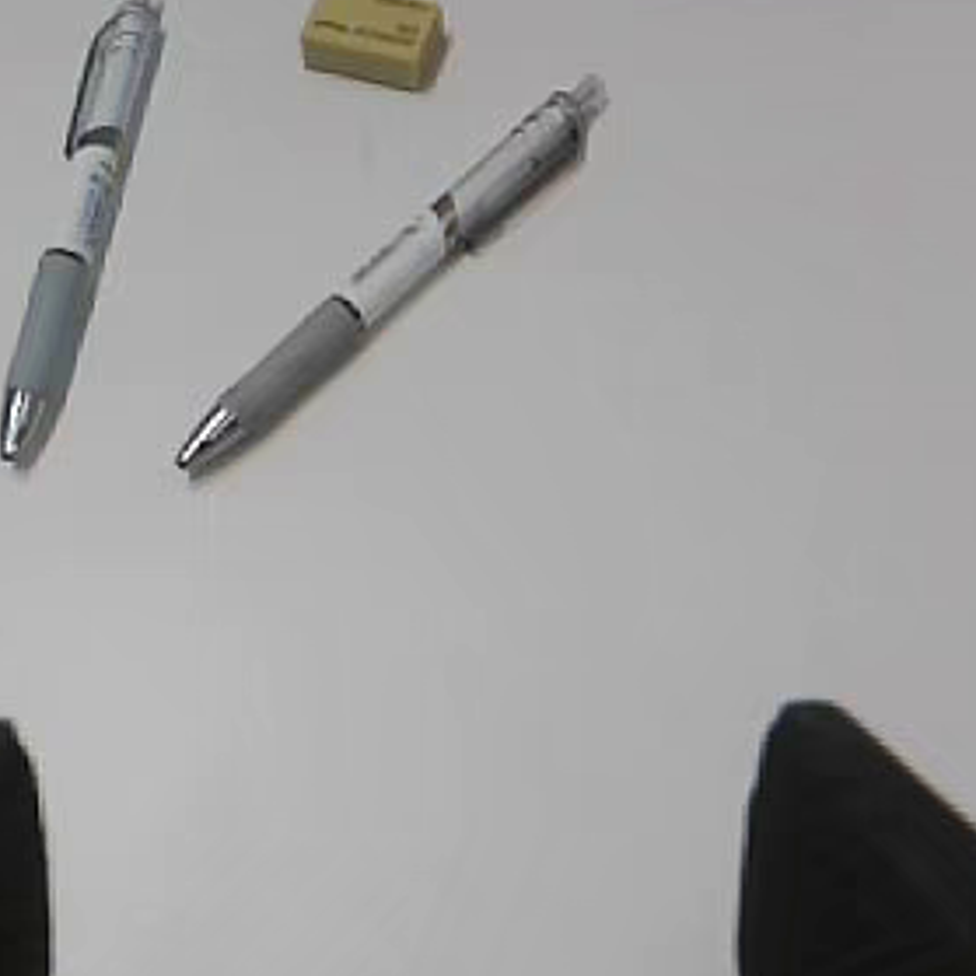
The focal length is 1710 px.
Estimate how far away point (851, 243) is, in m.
0.405
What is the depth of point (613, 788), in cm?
34.0
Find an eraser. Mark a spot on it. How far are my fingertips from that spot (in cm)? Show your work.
Where the fingertips would meet: pixel (399, 845), depth: about 12.1 cm
Eraser: pixel (365, 36), depth: about 43.3 cm
Forward = object depth - fingertip depth = 43.3 - 12.1 = 31.2 cm
Right of the fingertips: about -1.1 cm
Down from the fingertips: about -13.9 cm
Total distance = sqrt(forward^2 + right^2 + down^2) = sqrt(31.2^2 + (-1.1)^2 + (-13.9)^2) = 34.2 cm
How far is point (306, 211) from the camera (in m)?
0.418
